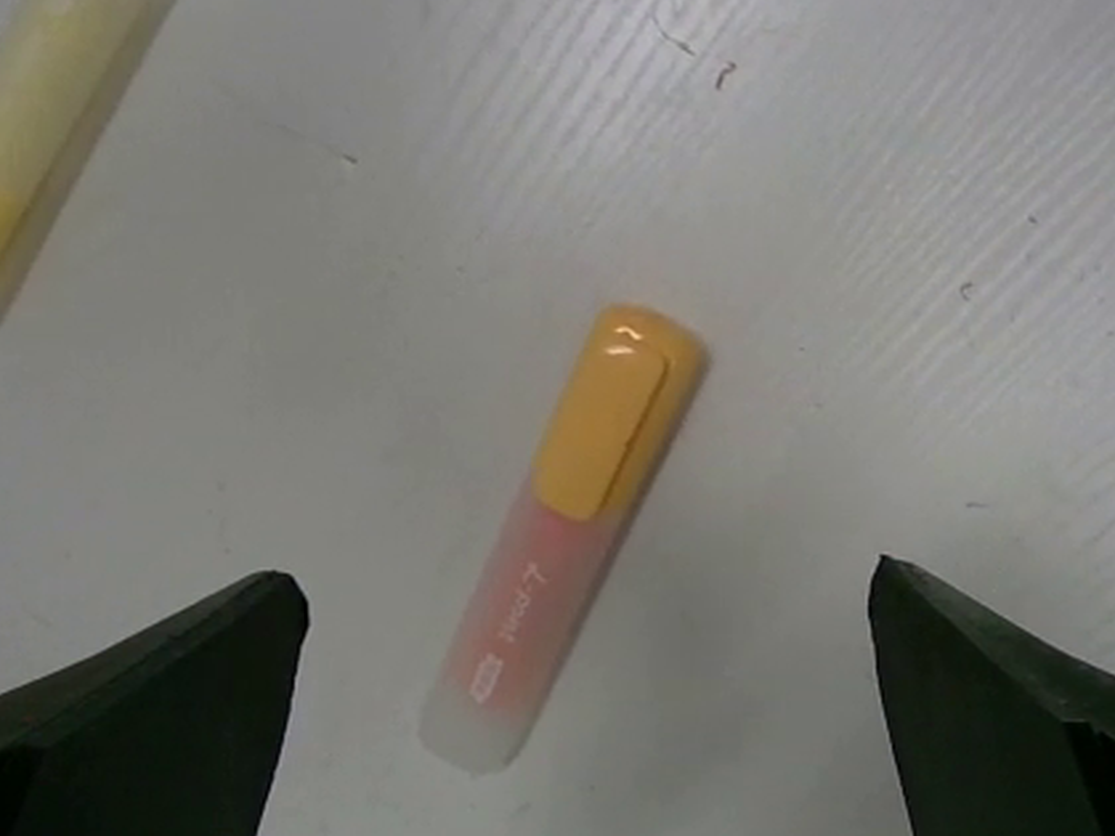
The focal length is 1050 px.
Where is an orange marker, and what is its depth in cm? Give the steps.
Location: (566, 526)
Edges: (507, 515), (610, 564)
Size in the image = √((610 − 507)² + (564 − 515)²) = 114 px
True size ≈ 2.6 cm
Distance = focal length × true size / size in the image = 1050 × 2.6 / 114 = 23.9 cm
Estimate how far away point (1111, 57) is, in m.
0.198
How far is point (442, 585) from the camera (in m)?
0.256
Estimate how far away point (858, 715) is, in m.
0.238
